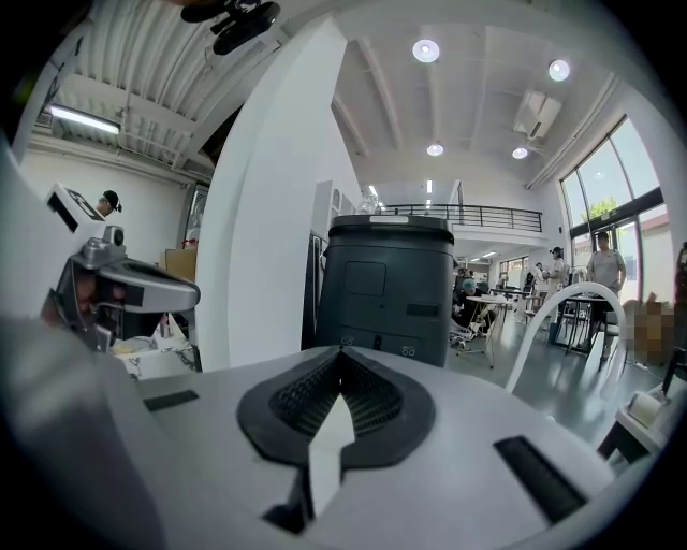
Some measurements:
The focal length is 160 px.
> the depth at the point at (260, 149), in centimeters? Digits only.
28.7
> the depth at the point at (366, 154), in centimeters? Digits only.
508.0
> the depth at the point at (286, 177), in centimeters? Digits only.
37.2
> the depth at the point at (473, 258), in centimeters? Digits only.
482.8
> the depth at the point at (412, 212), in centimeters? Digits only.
517.7
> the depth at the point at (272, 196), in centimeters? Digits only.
34.3
